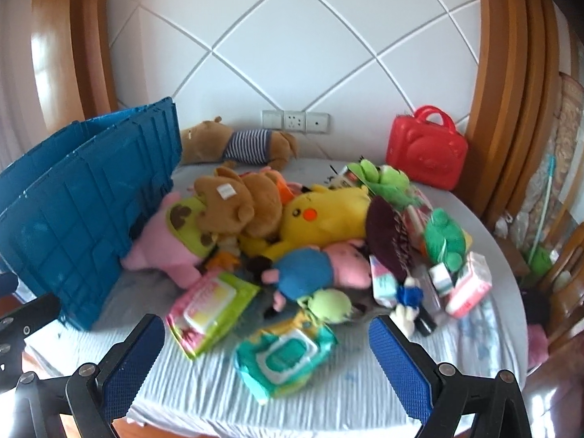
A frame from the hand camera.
What's the minimum gripper opening that fits around the blue cloth at pixel <304, 269>? Round it. -> 0.09 m
Which lies at a shorter distance from the camera: the blue cloth at pixel <304, 269> or the striped shirt at pixel <246, 147>? -> the blue cloth
